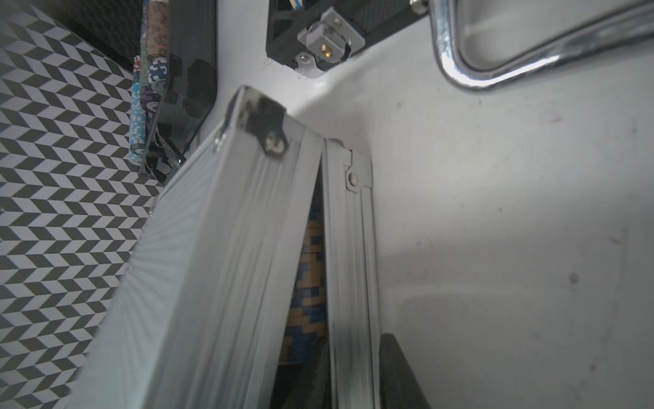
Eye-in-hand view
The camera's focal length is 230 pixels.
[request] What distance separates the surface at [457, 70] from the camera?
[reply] Around 8.4 centimetres.
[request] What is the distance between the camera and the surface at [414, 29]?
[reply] That's 10.7 centimetres.
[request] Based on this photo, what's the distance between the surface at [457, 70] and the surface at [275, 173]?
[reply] I get 7.5 centimetres.
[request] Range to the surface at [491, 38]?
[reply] Around 8.1 centimetres.
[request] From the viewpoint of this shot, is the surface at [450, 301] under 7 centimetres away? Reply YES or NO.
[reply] NO
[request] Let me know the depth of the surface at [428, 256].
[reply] Somewhere near 9.7 centimetres.
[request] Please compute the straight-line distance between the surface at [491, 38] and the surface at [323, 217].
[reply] The distance is about 8.5 centimetres.
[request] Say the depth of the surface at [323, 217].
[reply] Roughly 9.0 centimetres.
